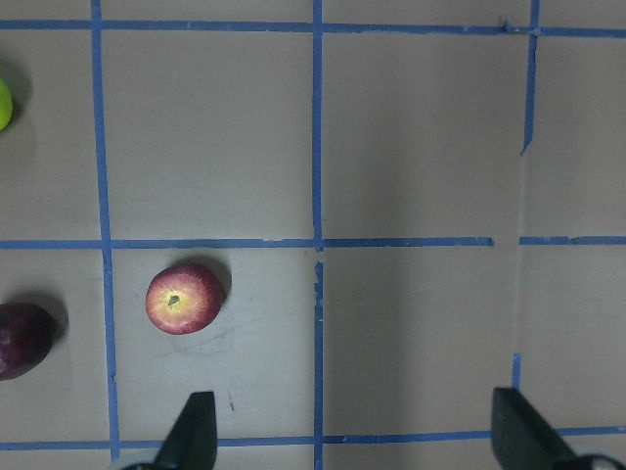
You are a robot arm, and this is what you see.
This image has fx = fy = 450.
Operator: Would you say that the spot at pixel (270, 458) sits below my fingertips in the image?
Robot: yes
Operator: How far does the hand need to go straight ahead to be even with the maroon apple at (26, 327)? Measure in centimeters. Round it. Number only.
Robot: 30
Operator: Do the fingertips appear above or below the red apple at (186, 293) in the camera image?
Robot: below
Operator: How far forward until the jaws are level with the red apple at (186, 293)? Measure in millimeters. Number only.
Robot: 295
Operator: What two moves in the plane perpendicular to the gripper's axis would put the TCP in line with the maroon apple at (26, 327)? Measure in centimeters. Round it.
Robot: left 31, down 7
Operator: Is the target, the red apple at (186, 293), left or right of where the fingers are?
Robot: left
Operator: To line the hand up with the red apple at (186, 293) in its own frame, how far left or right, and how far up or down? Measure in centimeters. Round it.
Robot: left 15, down 3
